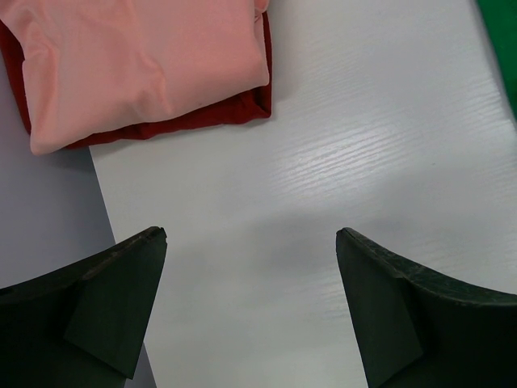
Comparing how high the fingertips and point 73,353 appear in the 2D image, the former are higher.
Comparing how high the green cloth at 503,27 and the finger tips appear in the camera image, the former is higher.
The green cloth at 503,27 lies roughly 190 mm from the fingertips.
